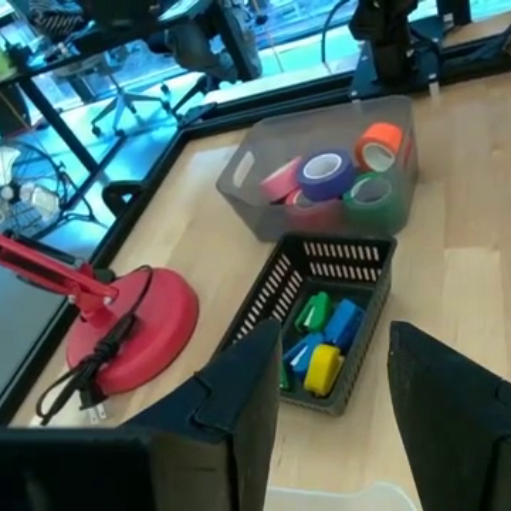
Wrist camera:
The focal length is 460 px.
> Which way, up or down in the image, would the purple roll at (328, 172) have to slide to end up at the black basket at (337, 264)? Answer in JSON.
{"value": "down"}
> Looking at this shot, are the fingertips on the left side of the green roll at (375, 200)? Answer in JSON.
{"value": true}
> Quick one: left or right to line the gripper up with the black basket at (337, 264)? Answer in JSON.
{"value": "right"}
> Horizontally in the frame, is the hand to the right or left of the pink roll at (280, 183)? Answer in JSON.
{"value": "right"}
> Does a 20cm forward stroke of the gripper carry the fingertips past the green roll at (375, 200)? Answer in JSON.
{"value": false}
